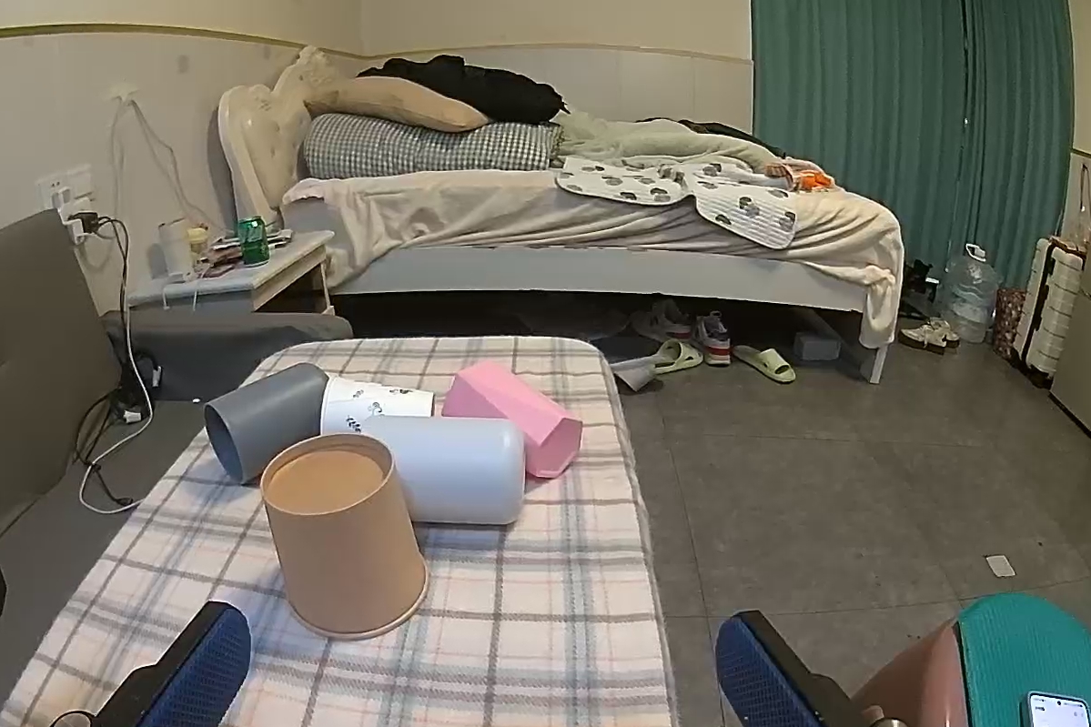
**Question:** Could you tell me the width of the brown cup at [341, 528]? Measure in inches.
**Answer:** Looks like 2.8 inches.

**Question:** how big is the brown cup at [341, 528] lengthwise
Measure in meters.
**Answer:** It measures roughly 0.115 meters.

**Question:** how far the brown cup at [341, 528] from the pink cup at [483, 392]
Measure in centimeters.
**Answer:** They're about 18.5 centimeters apart.

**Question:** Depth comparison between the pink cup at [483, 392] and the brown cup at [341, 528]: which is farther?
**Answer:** the pink cup

